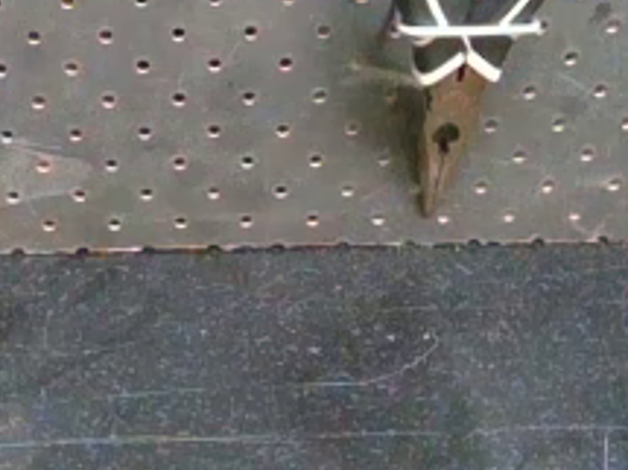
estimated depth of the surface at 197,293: 36 cm.
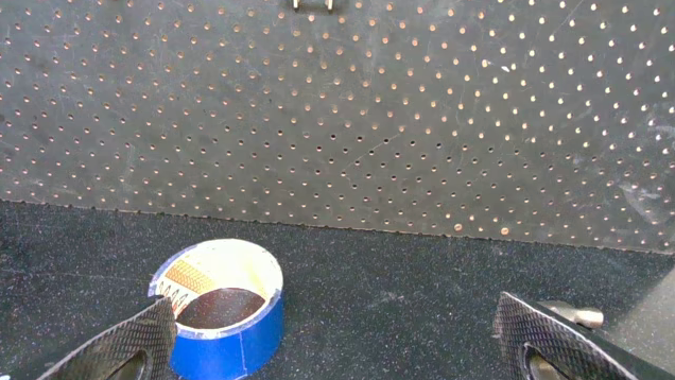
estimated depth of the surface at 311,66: 31 cm.
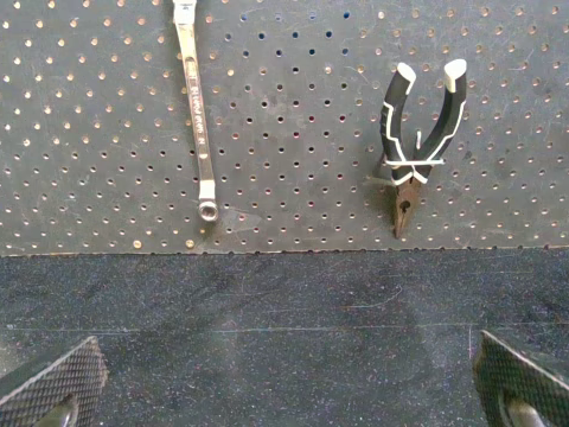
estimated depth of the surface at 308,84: 31 cm.
